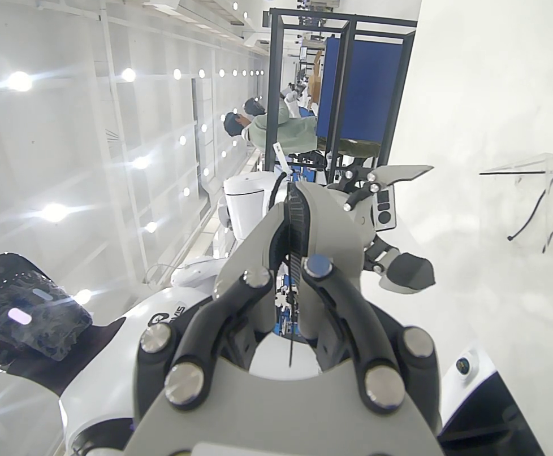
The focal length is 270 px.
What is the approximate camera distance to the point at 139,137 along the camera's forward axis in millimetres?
4455

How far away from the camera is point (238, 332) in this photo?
8.4cm

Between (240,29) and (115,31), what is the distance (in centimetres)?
347.8

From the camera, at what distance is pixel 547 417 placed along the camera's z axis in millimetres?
248

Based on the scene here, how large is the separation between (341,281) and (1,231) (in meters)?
4.00

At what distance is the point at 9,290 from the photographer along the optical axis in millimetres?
450

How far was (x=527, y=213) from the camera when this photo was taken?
11.18 inches

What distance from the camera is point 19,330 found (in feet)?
1.43

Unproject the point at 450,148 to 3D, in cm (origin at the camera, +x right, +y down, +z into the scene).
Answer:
(30.0, -13.5, 44.2)

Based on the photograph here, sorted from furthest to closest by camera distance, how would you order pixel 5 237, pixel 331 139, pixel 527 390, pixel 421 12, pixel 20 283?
pixel 5 237
pixel 331 139
pixel 421 12
pixel 20 283
pixel 527 390

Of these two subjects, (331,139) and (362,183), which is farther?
(331,139)

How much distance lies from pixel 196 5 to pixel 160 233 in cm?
482.5

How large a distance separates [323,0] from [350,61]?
18.531 feet

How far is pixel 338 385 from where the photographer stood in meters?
0.06

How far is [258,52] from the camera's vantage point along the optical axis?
6440 mm

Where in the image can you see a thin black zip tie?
(289,277)

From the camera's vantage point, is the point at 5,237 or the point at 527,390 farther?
the point at 5,237

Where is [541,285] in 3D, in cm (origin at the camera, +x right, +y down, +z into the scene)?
(26.9, 5.9, 26.5)
